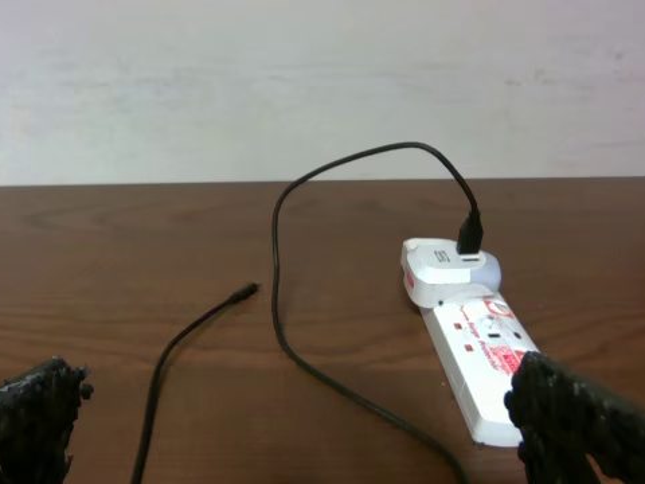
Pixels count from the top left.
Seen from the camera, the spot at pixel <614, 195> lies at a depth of 59 cm.
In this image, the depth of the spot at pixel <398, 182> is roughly 62 cm.
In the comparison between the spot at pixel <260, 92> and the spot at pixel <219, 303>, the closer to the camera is the spot at pixel <219, 303>.
